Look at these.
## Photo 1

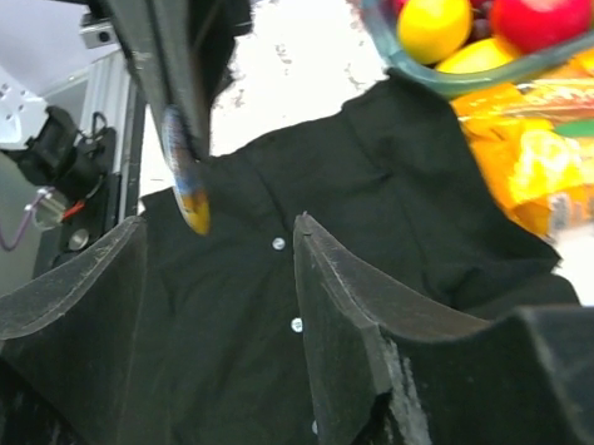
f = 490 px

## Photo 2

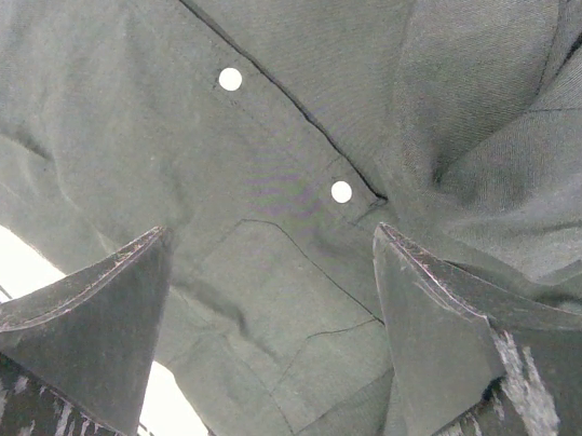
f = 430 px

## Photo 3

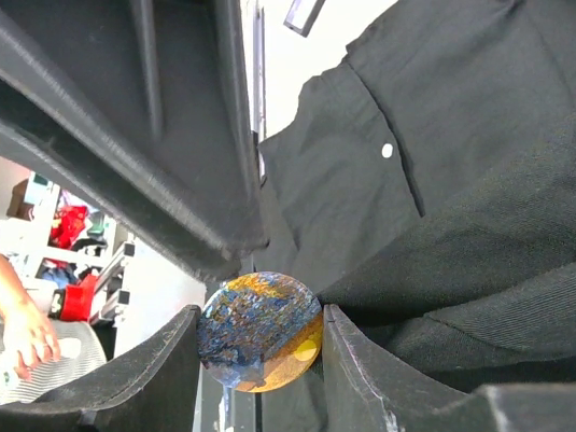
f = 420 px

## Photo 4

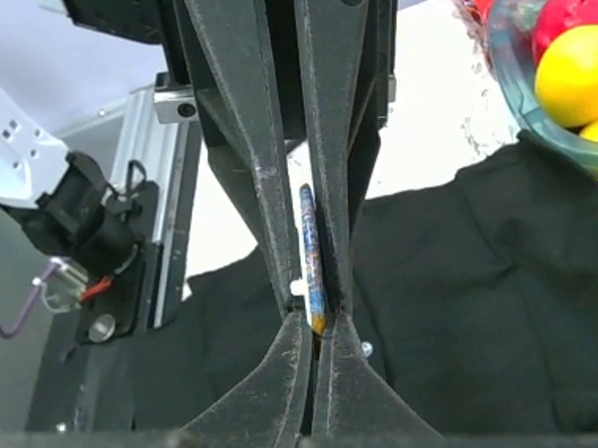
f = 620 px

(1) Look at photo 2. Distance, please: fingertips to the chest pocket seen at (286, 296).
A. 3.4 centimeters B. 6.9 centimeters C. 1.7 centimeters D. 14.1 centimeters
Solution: D.
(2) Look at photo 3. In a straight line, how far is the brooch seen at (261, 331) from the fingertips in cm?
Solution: 1.2 centimeters.
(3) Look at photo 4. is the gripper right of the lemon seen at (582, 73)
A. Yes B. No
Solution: B.
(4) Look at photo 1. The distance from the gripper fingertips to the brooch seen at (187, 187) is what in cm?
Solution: 1.6 centimeters.
